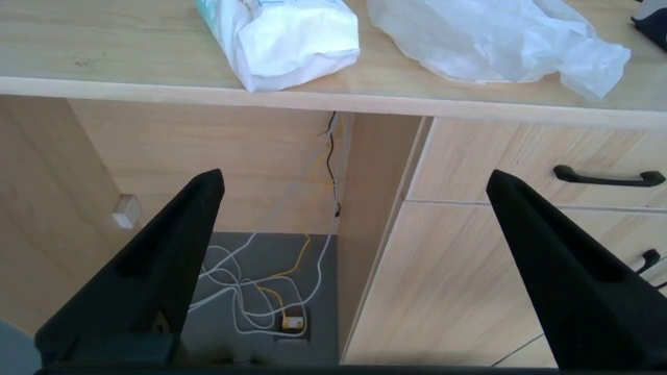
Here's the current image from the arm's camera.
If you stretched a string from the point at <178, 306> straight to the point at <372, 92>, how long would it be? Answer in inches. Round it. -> about 10 inches
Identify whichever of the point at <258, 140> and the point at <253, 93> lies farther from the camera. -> the point at <258, 140>
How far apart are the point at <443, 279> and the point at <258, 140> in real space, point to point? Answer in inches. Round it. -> about 25 inches
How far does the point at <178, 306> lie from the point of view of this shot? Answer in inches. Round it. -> about 4 inches
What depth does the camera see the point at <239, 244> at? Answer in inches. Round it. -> about 51 inches
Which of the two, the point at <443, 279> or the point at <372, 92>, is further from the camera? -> the point at <443, 279>
